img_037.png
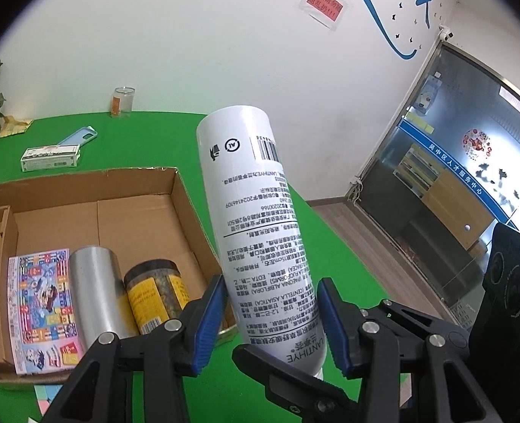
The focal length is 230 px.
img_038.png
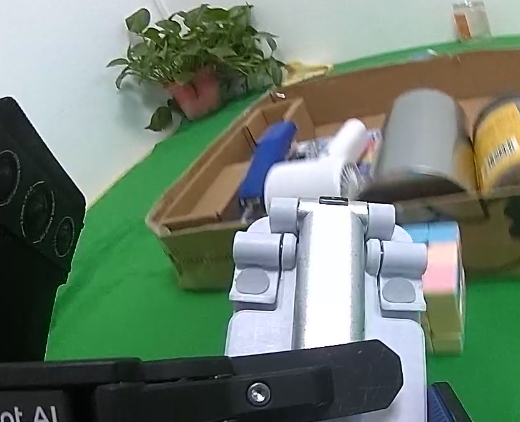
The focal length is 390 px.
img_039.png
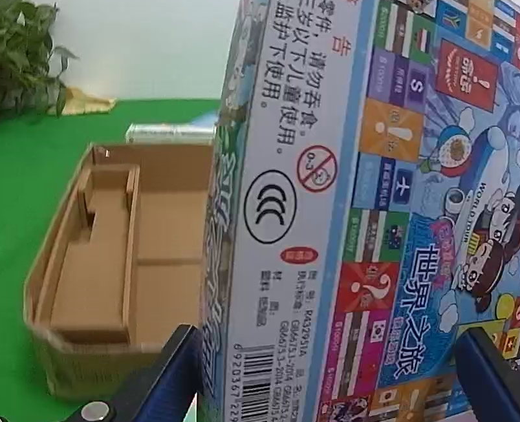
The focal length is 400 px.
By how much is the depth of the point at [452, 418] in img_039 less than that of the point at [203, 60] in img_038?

99 cm

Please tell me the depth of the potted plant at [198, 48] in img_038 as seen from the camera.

104 cm

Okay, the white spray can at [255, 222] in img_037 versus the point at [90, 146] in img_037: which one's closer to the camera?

the white spray can at [255, 222] in img_037

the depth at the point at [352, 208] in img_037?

236 cm

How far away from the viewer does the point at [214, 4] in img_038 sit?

113 cm

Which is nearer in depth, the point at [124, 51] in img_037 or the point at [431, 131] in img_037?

the point at [124, 51] in img_037

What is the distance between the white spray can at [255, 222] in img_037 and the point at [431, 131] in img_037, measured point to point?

227 cm

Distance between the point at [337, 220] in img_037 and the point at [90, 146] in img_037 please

202 cm

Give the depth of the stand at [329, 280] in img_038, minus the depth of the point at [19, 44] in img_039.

-58 cm

